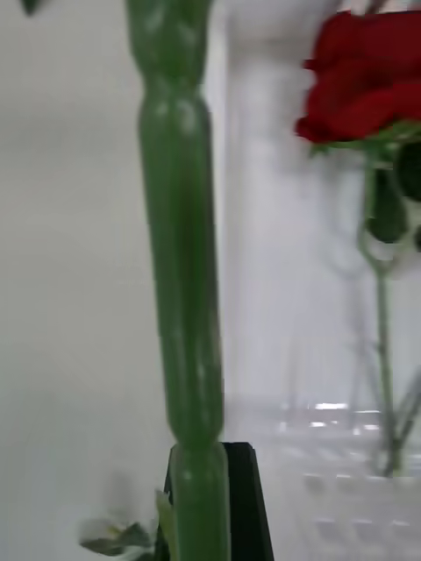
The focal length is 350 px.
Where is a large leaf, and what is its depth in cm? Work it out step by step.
Position in the image: (388, 219)
Edges: (387, 170), (387, 243)
Size in the image = 243 - 170 = 73 px
Physical size: about 5.1 cm
Distance = focal length * physical size / size in the image = 350 * 5.1 / 73 = 24.5 cm
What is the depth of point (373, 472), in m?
0.273
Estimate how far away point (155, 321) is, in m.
0.272
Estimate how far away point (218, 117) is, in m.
0.246
